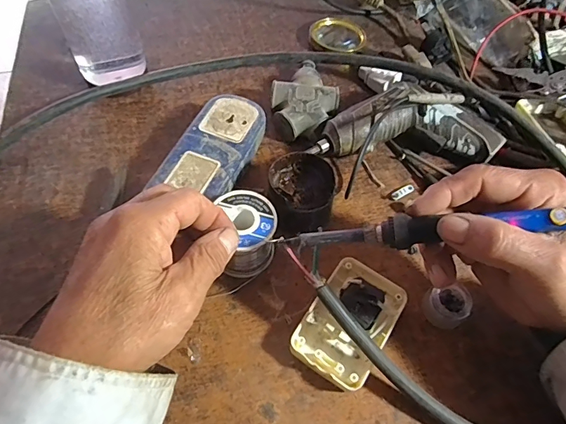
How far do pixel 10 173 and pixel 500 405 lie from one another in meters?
0.447

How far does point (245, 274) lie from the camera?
327 mm

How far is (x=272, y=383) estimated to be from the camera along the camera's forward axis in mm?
289

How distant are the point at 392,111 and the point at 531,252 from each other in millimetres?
206

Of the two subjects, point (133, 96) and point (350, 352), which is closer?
point (350, 352)

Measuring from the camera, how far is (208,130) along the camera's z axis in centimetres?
37.1

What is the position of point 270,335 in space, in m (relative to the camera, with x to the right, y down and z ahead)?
(-0.009, 0.094, 0.307)

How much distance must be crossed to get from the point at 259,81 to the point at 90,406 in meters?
0.366

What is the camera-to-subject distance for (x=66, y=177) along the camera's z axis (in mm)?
374

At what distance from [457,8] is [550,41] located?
117 mm

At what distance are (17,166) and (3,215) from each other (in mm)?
53

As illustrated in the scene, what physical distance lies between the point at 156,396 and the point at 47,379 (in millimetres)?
59

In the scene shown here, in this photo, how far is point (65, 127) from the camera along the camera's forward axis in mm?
407

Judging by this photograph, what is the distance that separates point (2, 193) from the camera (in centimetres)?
36.1

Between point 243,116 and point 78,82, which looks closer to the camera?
point 243,116

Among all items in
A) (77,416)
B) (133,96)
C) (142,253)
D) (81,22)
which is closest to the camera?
(77,416)

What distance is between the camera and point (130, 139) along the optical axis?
40.3 cm

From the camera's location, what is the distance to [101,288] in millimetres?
201

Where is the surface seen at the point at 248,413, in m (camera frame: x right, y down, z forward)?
(-0.024, 0.139, 0.277)

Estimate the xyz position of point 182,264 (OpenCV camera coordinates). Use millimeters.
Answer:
(-56, 29, 229)

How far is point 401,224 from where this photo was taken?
24.1 centimetres

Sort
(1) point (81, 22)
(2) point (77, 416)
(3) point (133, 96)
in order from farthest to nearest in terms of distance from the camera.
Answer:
1. (3) point (133, 96)
2. (1) point (81, 22)
3. (2) point (77, 416)

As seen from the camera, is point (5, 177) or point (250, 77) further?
point (250, 77)
